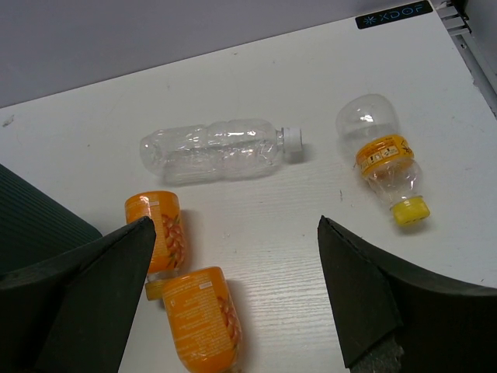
the orange bottle at column 204, row 322 L/R	Left
the orange bottle at column 204, row 322 z-depth	0.268 m
